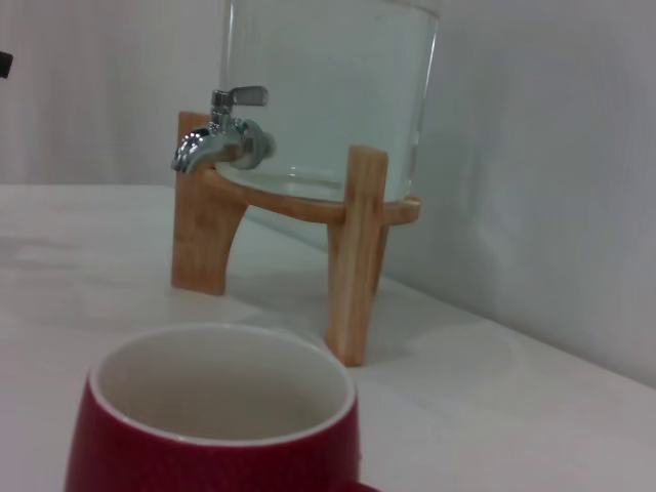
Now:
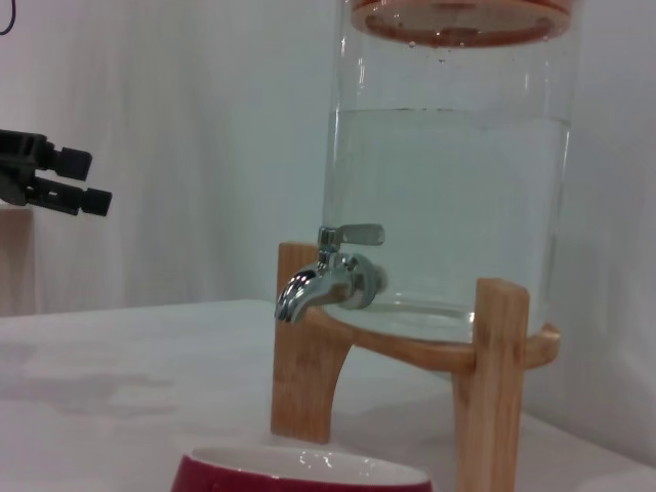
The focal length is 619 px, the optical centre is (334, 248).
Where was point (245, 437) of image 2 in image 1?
[146, 288]
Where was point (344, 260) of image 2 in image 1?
[236, 124]
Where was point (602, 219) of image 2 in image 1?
[470, 111]
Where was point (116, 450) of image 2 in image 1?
[24, 292]
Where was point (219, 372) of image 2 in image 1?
[124, 240]
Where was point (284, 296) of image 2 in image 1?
[179, 152]
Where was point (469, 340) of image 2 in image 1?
[342, 199]
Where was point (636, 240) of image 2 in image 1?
[495, 130]
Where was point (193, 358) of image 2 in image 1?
[98, 228]
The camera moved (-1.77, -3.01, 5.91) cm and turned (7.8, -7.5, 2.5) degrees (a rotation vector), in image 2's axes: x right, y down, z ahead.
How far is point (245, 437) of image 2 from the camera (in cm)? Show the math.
Match in image 1: (146, 288)
Lens distortion: small
Corrected for the turn = (146, 288) rotated by (-7.8, 7.5, -2.5) degrees = (233, 378)
Shift in y = 378 − 437 = -59 px
Pixels from centre = 378 − 248 = 130 px
Depth = (focal length × move down − pixels from centre × move ahead) / shift = (619 × (-3.01) − 130 × 5.91) / (-59) = (-1863.19 − 768.3) / (-59) = -2631.49 / (-59) = 44.6 cm
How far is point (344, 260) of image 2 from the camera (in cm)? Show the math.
Match in image 1: (236, 124)
Lens distortion: small
Corrected for the turn = (236, 124) rotated by (-7.8, 7.5, -2.5) degrees = (316, 213)
Shift in y = 213 − 260 = -47 px
Pixels from centre = 213 − 248 = -35 px
Depth = (focal length × move down − pixels from centre × move ahead) / shift = (619 × (-3.01) − (-35) × 5.91) / (-47) = (-1863.19 − (-206.85)) / (-47) = -1656.34 / (-47) = 35.2 cm
